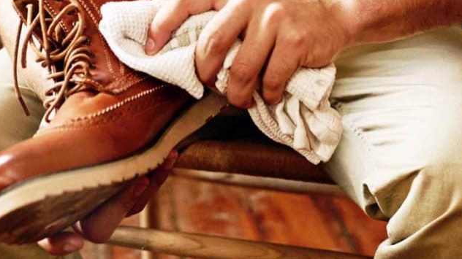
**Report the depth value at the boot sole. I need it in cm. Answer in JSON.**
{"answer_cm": 74.5}

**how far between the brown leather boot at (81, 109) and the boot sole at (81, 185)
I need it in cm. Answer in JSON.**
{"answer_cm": 6.6}

